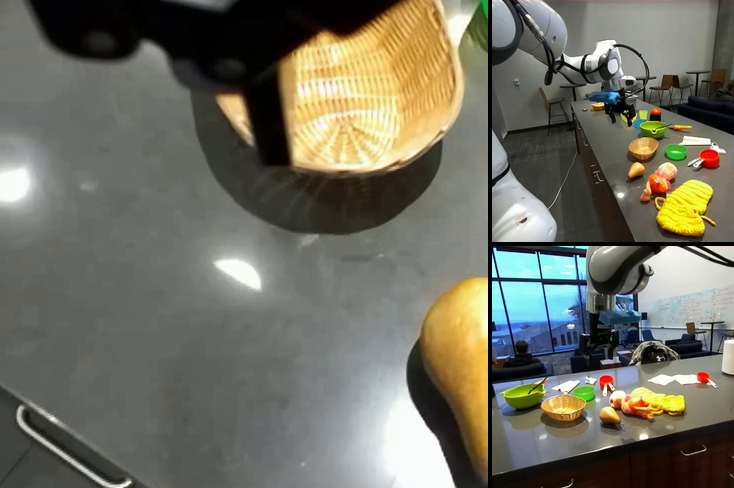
(1) Is the distance from the camera to the spot at (352, 151) smaller than the distance from the camera to the spot at (136, 71)?
[A] Yes
[B] No
Solution: [A] Yes
(2) Along the viewing direction, how far away is the spot at (422, 302)?
[A] 94.0 cm
[B] 204.6 cm
[C] 43.2 cm
[D] 445.3 cm
Solution: [C] 43.2 cm
(3) How far away does the spot at (420, 82) sit from the point where this was shot?
[A] 43.9 cm
[B] 89.0 cm
Solution: [A] 43.9 cm
(4) If you stretched a string from the spot at (147, 65) straight to the spot at (136, 71), how long would it be?
Solution: 0.9 cm
